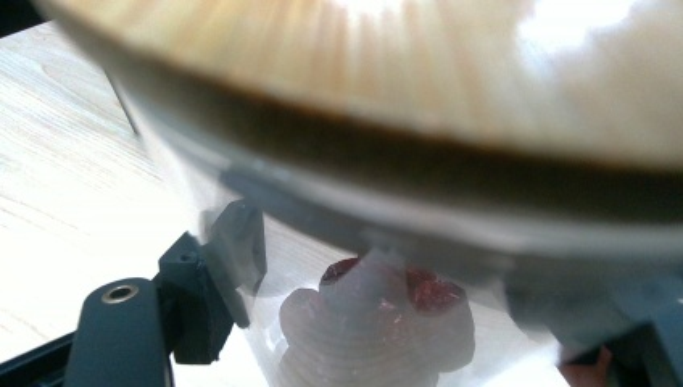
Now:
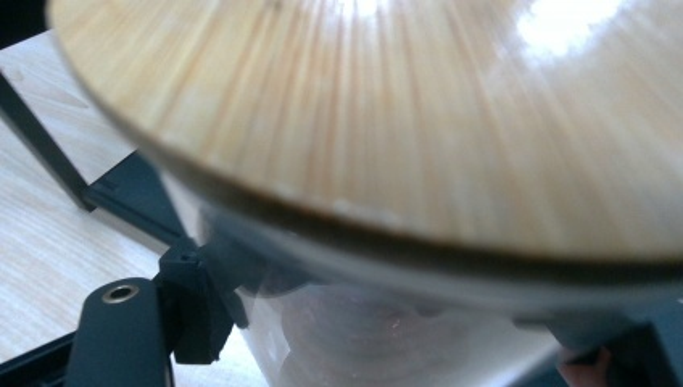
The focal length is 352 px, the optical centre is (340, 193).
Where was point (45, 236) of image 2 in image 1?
[109, 152]
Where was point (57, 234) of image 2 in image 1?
[118, 151]
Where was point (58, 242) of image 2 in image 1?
[120, 157]
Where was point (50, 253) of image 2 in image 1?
[114, 164]
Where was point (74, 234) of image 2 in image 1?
[133, 152]
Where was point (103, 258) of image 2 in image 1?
[157, 170]
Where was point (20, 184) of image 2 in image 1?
[86, 115]
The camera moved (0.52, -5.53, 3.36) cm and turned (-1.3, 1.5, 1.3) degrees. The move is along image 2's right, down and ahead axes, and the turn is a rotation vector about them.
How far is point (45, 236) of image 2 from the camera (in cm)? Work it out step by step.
In image 1: (109, 152)
Lens distortion: small
Without the rotation = (109, 152) rotated by (1.3, -1.5, -1.3) degrees = (94, 149)
Disparity in y = 149 - 236 = -87 px
Pixels from centre = 149 - 193 = -44 px
Depth = (focal length * move down - pixels from centre * move ahead) / disparity = (352 * (-5.53) - (-44) * 3.36) / (-87) = (-1946.56 - (-147.84)) / (-87) = -1798.72 / (-87) = 20.7 cm
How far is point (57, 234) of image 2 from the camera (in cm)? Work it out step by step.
In image 1: (118, 151)
Lens distortion: small
Without the rotation = (118, 151) rotated by (1.3, -1.5, -1.3) degrees = (103, 147)
Disparity in y = 147 - 234 = -87 px
Pixels from centre = 147 - 193 = -46 px
Depth = (focal length * move down - pixels from centre * move ahead) / disparity = (352 * (-5.53) - (-46) * 3.36) / (-87) = (-1946.56 - (-154.56)) / (-87) = -1792 / (-87) = 20.6 cm
